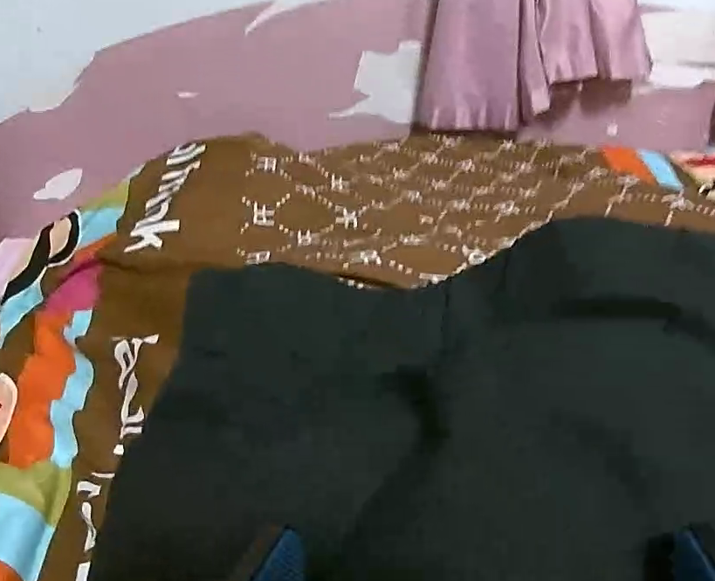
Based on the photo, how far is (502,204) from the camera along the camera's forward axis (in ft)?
2.263

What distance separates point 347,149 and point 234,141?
8.38 inches

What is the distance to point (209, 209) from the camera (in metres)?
0.669

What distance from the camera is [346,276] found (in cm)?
45.3

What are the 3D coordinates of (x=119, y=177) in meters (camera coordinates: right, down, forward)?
(-0.502, -0.247, 1.023)

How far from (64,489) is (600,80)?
3.871 feet

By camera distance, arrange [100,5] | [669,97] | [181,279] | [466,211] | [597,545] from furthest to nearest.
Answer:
[669,97]
[100,5]
[466,211]
[181,279]
[597,545]

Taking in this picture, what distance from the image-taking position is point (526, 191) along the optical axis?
0.729 meters

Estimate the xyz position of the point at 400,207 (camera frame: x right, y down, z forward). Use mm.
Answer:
(55, -113, 721)

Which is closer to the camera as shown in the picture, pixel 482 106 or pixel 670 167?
pixel 670 167

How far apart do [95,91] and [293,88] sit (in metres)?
0.407

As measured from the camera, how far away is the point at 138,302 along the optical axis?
545mm

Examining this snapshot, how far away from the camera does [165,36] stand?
0.911 meters

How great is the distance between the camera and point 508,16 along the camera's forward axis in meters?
0.888

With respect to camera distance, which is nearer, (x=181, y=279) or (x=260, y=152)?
(x=181, y=279)

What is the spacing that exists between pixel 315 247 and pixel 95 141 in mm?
684

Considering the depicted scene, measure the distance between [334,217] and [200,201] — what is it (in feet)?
0.602

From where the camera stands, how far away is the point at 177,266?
57.9cm

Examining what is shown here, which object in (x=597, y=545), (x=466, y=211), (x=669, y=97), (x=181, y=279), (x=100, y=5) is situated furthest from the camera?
(x=669, y=97)

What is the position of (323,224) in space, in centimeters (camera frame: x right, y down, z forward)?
(-4.3, -8.2, 65.5)

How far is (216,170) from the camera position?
73.1cm

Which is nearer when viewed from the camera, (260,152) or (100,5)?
(260,152)

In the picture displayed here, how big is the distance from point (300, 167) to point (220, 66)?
0.394 metres
